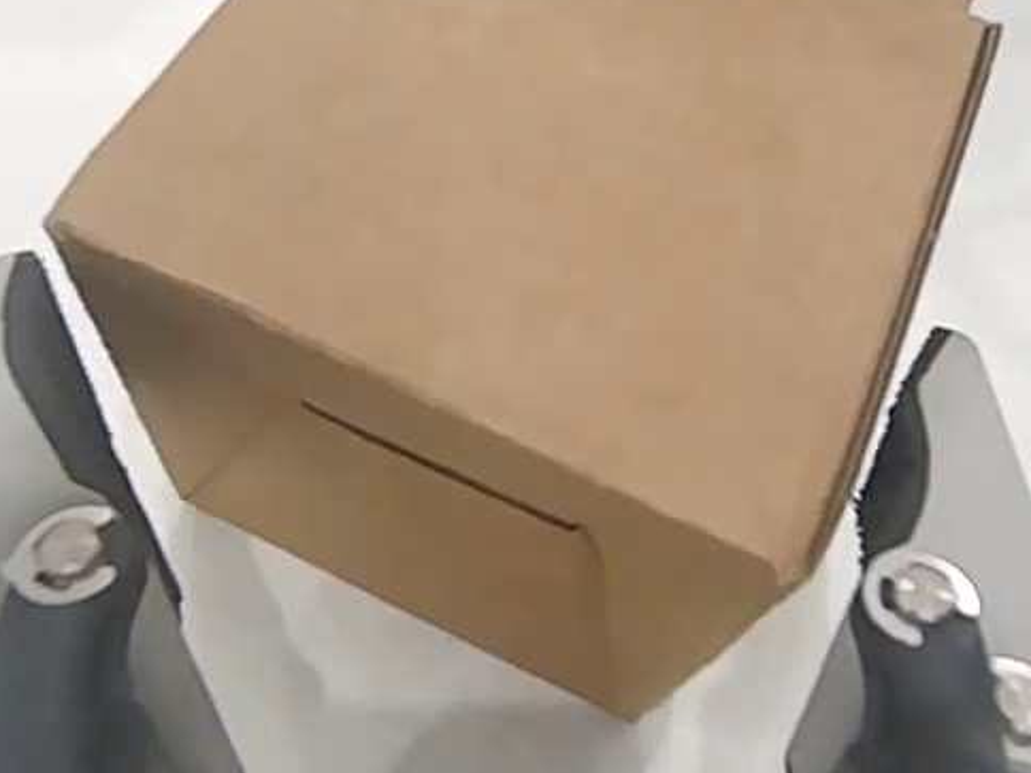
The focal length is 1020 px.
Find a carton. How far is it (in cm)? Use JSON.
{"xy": [542, 173], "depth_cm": 10.6}
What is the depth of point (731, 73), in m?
0.115
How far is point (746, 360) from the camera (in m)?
0.096
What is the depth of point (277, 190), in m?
0.101
